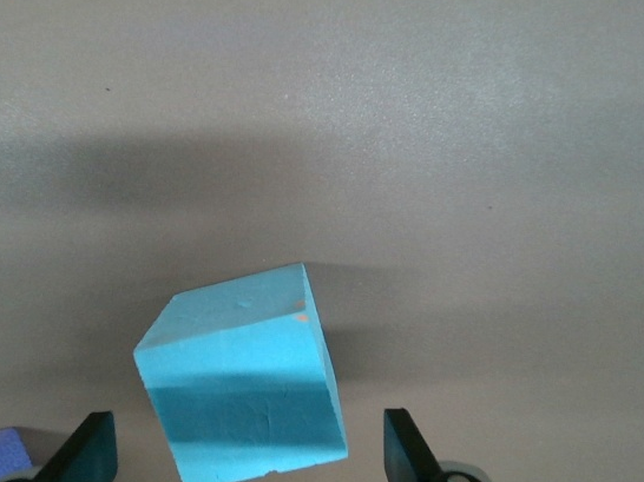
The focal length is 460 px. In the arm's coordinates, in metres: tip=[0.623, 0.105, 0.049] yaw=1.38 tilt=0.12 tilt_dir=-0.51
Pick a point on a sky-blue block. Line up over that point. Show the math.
Sky-blue block: pixel (235, 367)
Spot straight below the gripper: (251, 416)
Error right in the picture ~ -0.004 m
Error up in the picture ~ 0.022 m
Picture right, in the arm's axes = (cos(yaw), sin(yaw)) = (cos(1.38), sin(1.38)) = (0.190, 0.982)
Picture up, in the arm's axes = (-sin(yaw), cos(yaw)) = (-0.982, 0.190)
Move = error right * picture right + error up * picture up = -0.004 * (0.190, 0.982) + 0.022 * (-0.982, 0.190) = (-0.022, 0.000) m
Goal = tip + move = (0.623, 0.105) + (-0.022, 0.000) = (0.601, 0.105) m
Distance to move = sqrt((-0.022)**2 + 0.000**2) = 0.022 m
Lined up before the move (within 0.02 m)? 0.022 >= 0.02, so no
